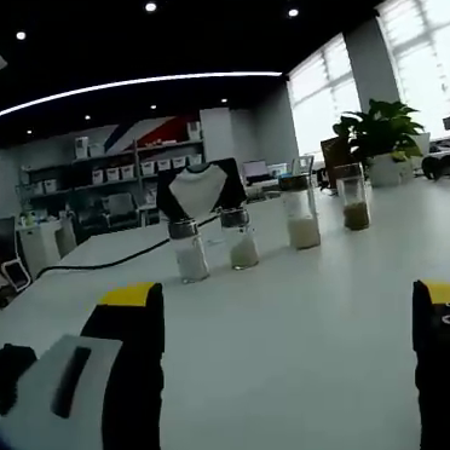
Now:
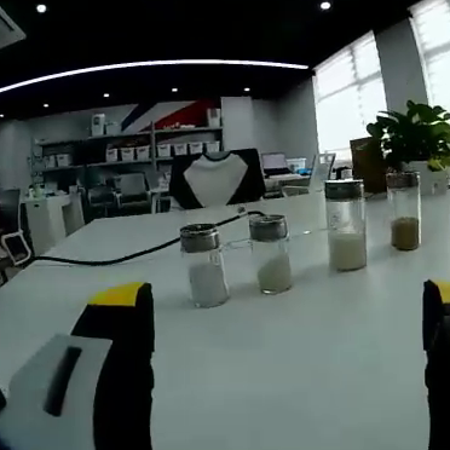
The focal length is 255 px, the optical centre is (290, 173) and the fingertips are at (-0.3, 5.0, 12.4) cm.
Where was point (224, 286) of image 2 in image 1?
[204, 265]
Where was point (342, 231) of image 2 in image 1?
[298, 217]
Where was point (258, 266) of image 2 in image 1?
[230, 248]
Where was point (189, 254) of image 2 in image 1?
[175, 241]
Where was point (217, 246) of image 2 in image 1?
[196, 233]
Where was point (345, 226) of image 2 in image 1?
[300, 213]
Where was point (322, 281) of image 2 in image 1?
[284, 257]
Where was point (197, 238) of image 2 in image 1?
[180, 227]
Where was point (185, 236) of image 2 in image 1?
[171, 227]
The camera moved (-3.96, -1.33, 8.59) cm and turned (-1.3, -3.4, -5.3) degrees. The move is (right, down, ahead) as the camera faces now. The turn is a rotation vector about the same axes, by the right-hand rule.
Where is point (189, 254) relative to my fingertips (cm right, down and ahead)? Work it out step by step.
Match in image 1: (175, 241)
Lens distortion: large, but it has little effect on this depth
With the camera's turn undone = (175, 241) rotated by (1.3, 3.4, 5.3) degrees = (188, 223)
Shift in y = 223 - 254 = -31 px
Pixels from centre = 223 - 173 = 50 px
Depth = (focal length × move down - pixels from centre × move ahead) / shift = (255 × (-1.33) - 50 × 8.59) / (-31) = (-339.15 - 429.5) / (-31) = -768.65 / (-31) = 24.8 cm
Right of the camera ≈ -10.8 cm
Down from the camera ≈ 8.7 cm
From the fingertips = (right, down, depth) - fingertips = (-10.8, 8.7, 24.8) - (-0.3, 5.0, 12.4) = (-10.5, 3.7, 12.4) cm
Is that point where the fingertips would close? no
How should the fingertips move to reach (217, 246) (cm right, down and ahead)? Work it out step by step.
Match in image 1: (196, 233)
Lens distortion: small
With the camera's turn undone = (196, 233) rotated by (1.3, 3.4, 5.3) degrees = (209, 218)
Shift in y = 218 - 246 = -28 px
Pixels from centre = 218 - 173 = 45 px
Depth = (focal length × move down - pixels from centre × move ahead) / shift = (255 × (-1.33) - 45 × 8.59) / (-28) = (-339.15 - 386.55) / (-28) = -725.7 / (-28) = 25.9 cm
Right of the camera ≈ -7.9 cm
Down from the camera ≈ 7.8 cm
From the fingertips = (right, down, depth) - fingertips = (-7.9, 7.8, 25.9) - (-0.3, 5.0, 12.4) = (-7.6, 2.8, 13.5) cm
Is that point where the fingertips would close? no
